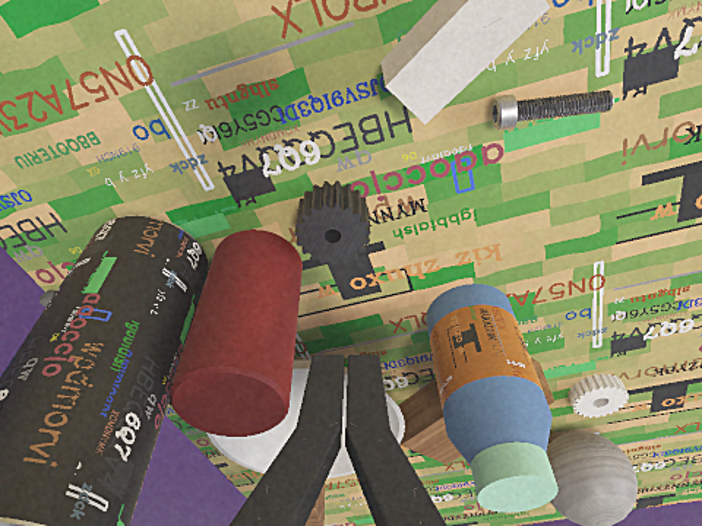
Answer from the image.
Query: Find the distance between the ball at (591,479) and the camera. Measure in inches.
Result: Approximately 11.4 inches.
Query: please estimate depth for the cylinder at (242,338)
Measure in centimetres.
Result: 17.1 centimetres or so.
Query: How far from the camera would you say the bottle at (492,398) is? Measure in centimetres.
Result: Maybe 19.5 centimetres.
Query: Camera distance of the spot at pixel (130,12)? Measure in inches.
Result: Its depth is about 6.5 inches.
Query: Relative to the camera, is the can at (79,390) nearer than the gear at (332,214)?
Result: yes
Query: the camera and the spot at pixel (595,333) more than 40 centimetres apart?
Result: no
